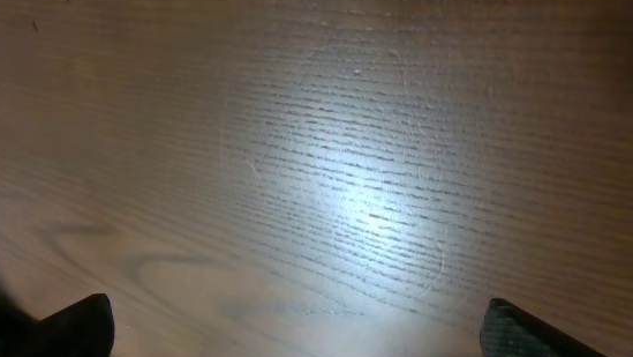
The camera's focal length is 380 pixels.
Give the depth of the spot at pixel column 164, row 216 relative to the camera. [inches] Around 9.9 inches
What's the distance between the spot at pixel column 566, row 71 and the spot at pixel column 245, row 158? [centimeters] Around 14.8 centimeters
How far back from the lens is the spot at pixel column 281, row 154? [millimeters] Around 196 millimeters
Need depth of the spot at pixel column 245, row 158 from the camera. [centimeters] Around 20.6 centimeters
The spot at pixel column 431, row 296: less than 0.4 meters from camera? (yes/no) Yes
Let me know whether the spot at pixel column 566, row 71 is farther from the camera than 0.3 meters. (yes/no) No
